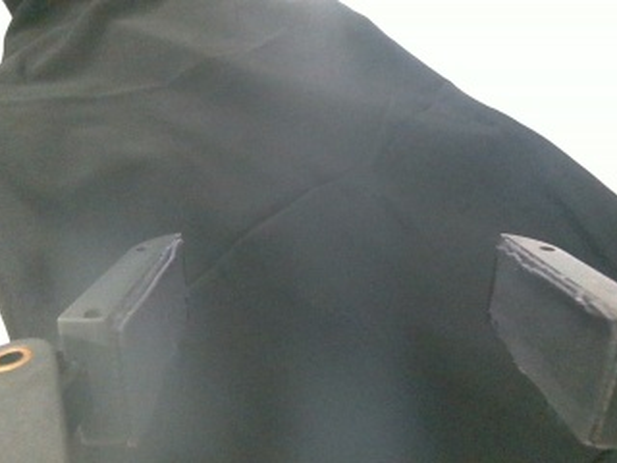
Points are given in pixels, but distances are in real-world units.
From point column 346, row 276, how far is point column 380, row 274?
1.2 cm

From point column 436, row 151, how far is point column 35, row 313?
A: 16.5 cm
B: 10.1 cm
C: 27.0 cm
A

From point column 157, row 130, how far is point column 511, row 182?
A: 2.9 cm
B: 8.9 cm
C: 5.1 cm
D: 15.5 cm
D

